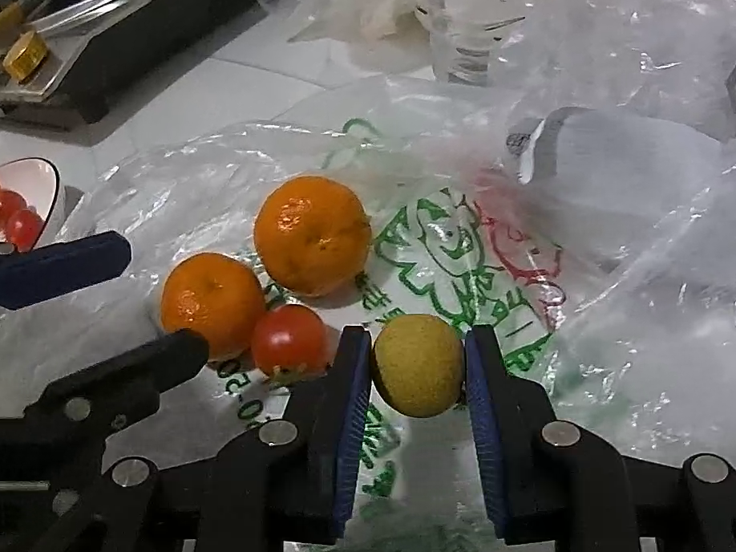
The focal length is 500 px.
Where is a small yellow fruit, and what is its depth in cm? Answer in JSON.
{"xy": [416, 349], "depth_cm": 11.4}
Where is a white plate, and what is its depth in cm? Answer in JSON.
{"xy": [33, 179], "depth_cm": 25.5}
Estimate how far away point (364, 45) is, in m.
0.376
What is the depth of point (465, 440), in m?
0.143
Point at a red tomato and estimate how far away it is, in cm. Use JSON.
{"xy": [287, 342], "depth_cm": 15.5}
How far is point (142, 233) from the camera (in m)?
0.194
